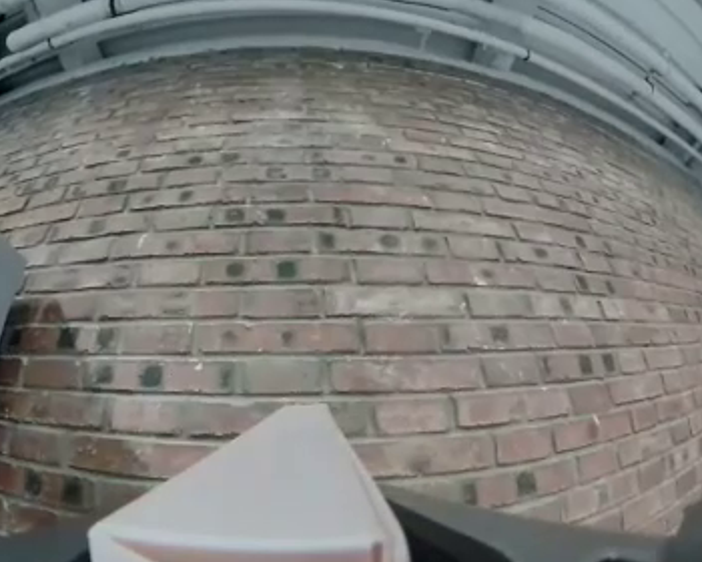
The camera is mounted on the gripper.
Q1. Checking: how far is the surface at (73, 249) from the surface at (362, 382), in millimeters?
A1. 568

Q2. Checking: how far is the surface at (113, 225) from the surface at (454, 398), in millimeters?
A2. 659

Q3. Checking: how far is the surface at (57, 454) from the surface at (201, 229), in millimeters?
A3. 434

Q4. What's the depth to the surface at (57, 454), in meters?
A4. 0.243

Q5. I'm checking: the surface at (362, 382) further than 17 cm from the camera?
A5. Yes.

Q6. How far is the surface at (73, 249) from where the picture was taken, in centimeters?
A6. 42.0

